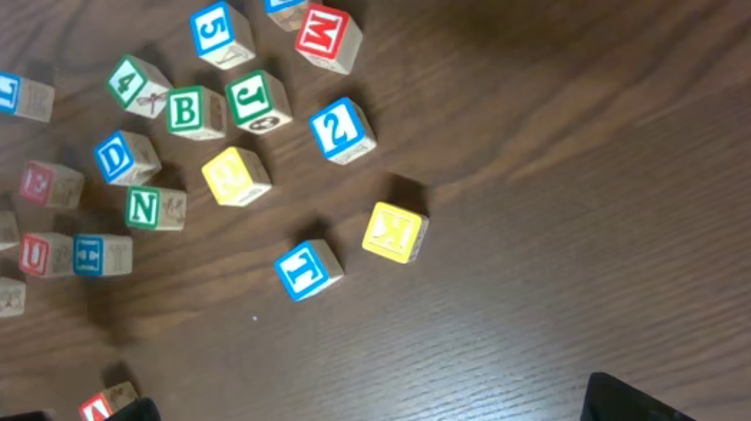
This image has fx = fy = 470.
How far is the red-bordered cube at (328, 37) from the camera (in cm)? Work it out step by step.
True size ≈ 4.0 cm
Opposite edges: (300, 28), (358, 48)
Size in pixels = √((358 - 300)² + (48 - 28)²) = 61 px
Depth = focal length × true size / size in pixels = 470 × 4.0 / 61 = 30.8 cm
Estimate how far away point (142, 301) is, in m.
0.378
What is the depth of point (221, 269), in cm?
35.4
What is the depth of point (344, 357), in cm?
32.8
